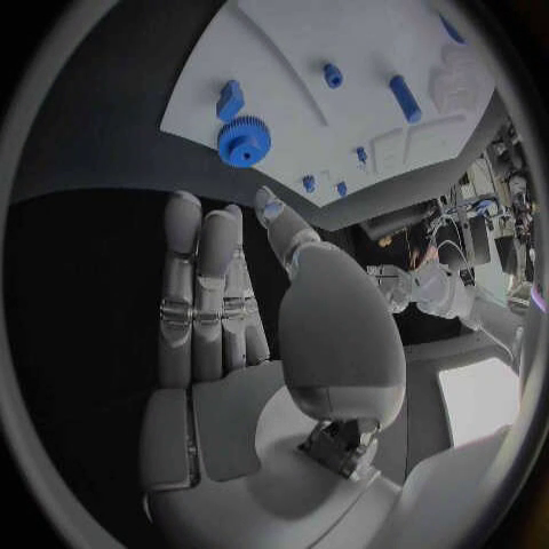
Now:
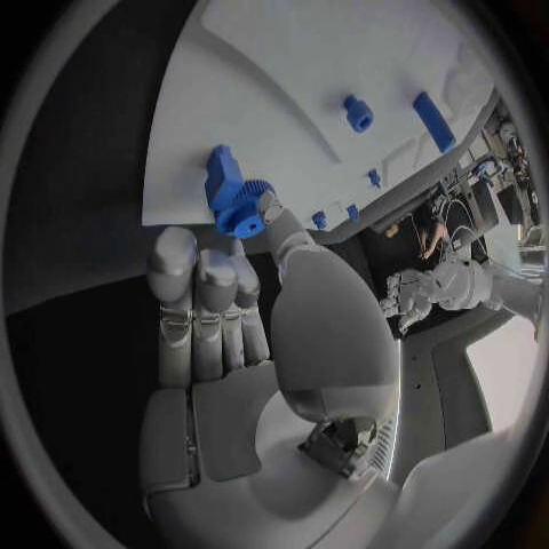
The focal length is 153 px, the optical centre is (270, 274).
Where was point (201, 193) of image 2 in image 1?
[212, 115]
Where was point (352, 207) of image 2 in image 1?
[342, 185]
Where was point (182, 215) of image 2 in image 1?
[193, 130]
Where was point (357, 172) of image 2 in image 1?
[345, 144]
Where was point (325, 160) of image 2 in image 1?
[314, 119]
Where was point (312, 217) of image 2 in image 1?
[303, 179]
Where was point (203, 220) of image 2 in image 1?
[208, 142]
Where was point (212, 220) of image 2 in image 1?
[215, 144]
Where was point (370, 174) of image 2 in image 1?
[357, 150]
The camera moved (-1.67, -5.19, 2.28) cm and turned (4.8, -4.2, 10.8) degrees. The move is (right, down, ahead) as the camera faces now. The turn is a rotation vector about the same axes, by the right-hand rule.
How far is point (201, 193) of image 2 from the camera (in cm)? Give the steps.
Match in image 1: (212, 115)
Lens distortion: too large to triangulate
Estimated depth: about 10.1 cm
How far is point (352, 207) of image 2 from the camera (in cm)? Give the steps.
Match in image 1: (342, 185)
Lens distortion: too large to triangulate
Estimated depth: about 25.6 cm
